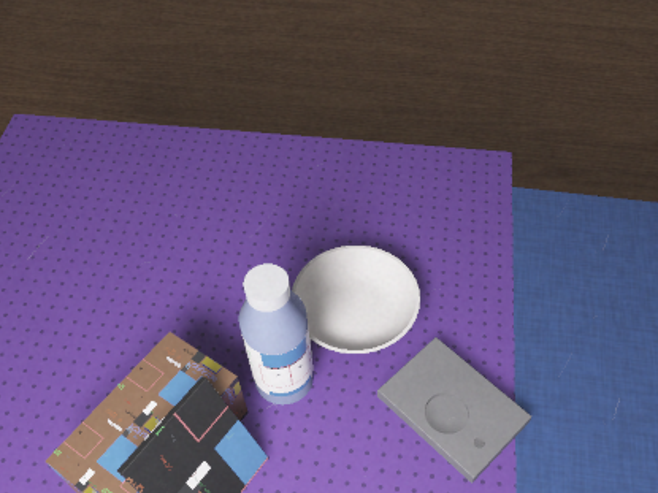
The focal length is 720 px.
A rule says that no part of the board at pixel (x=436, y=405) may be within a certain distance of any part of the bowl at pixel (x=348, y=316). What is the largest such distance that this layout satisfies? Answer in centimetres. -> 1.9
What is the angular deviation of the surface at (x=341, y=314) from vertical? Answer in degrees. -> 90
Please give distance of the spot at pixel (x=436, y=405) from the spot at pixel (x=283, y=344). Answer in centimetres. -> 14.3
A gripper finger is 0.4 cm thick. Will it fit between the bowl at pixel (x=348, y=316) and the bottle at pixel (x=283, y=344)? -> Yes
